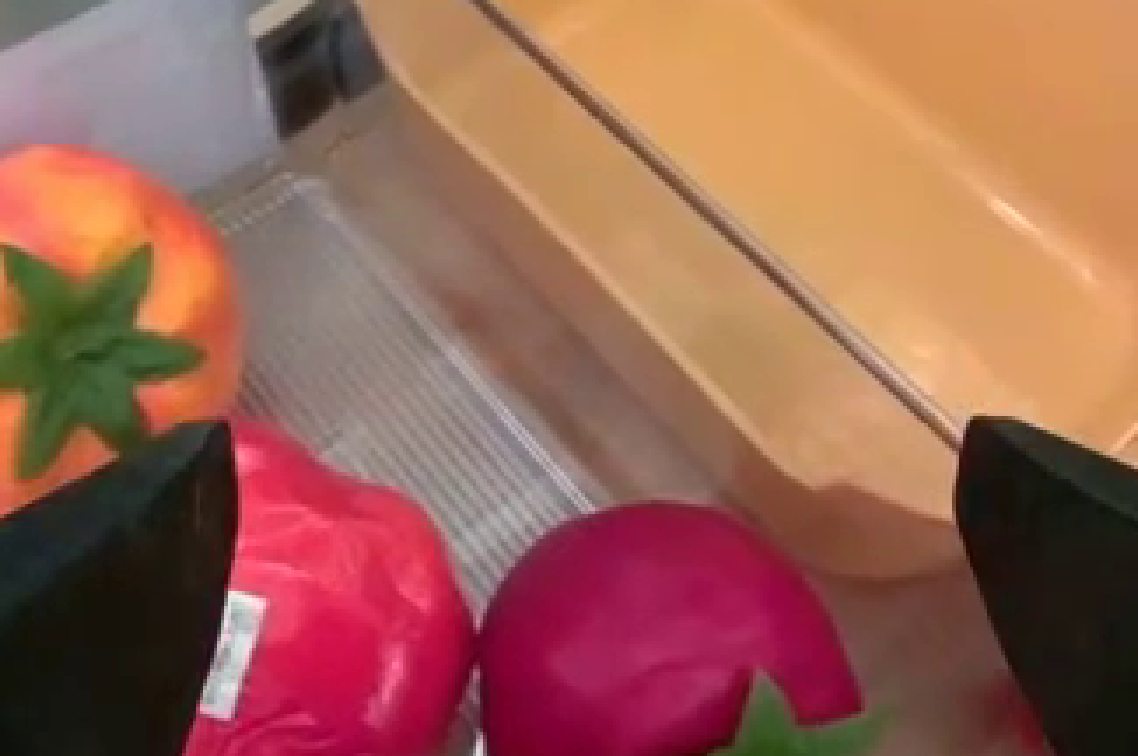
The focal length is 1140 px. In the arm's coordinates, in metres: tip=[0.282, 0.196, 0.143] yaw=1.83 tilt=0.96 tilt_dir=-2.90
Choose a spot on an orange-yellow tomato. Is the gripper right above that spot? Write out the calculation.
Orange-yellow tomato: pixel (29, 323)
Where the gripper would land: (547, 705)
Error right in the image ≈ -0.092 m
Error up in the image ≈ 0.063 m
Image right, in the arm's axes = (cos(yaw), sin(yaw)) = (cos(1.83), sin(1.83)) = (-0.256, 0.967)
Image up, in the arm's axes = (-sin(yaw), cos(yaw)) = (-0.967, -0.256)
Move = error right × image right + error up × image up = -0.092 × (-0.256, 0.967) + 0.063 × (-0.967, -0.256) = (-0.037, -0.105) m
Target = tip + move = (0.282, 0.196) + (-0.037, -0.105) = (0.245, 0.091) m
Length of the move = √((-0.037)² + (-0.105)²) = 0.111 m
Lined up (within 0.02 m)? 0.111 ≥ 0.02, so no
